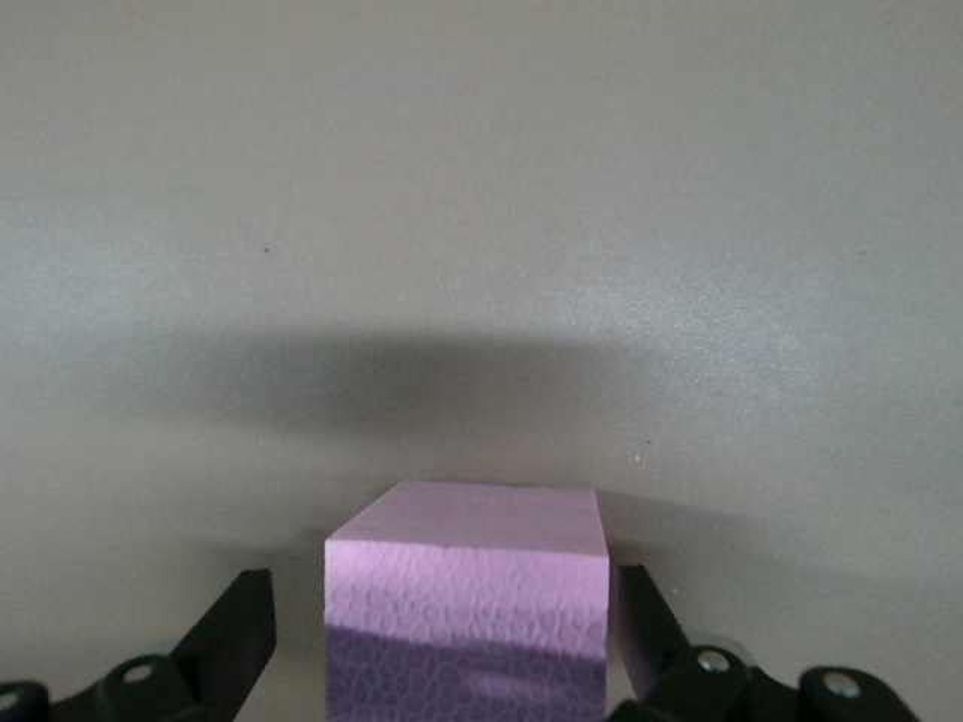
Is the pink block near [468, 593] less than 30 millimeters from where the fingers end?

no

